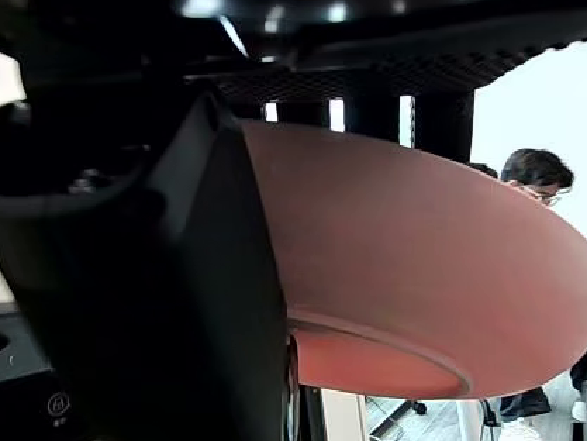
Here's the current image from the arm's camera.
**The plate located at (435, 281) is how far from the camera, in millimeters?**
It's roughly 75 millimeters from the lens.

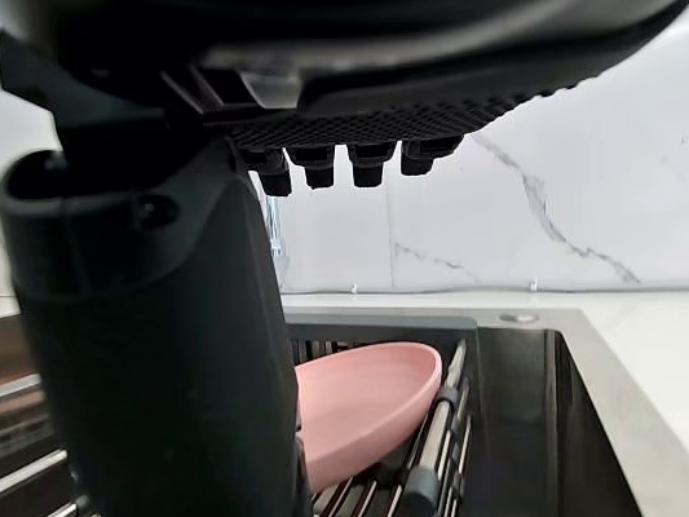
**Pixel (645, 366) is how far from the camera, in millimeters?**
It's roughly 267 millimeters from the lens.

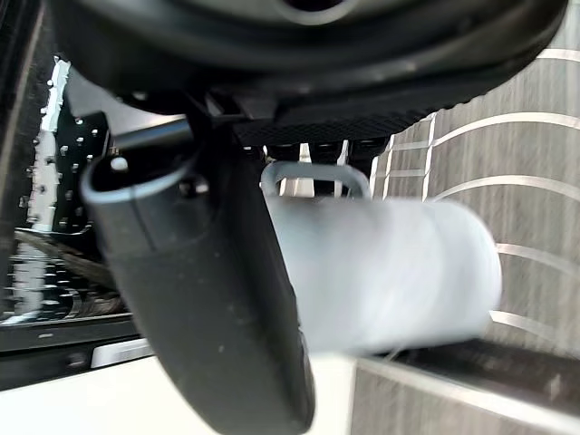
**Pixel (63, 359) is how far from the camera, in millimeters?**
It's roughly 190 millimeters from the lens.

